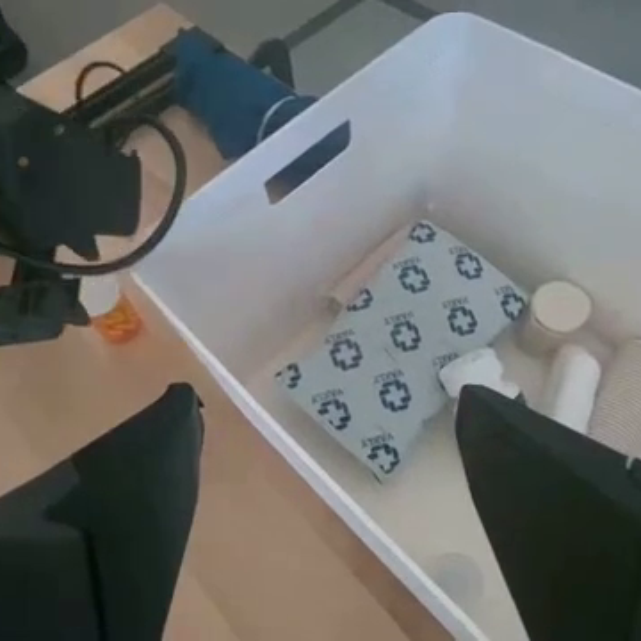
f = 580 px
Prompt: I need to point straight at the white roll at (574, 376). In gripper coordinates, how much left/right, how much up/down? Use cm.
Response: 20.4 cm right and 13.4 cm down

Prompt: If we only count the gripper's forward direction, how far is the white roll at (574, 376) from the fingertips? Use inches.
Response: 11.5 in

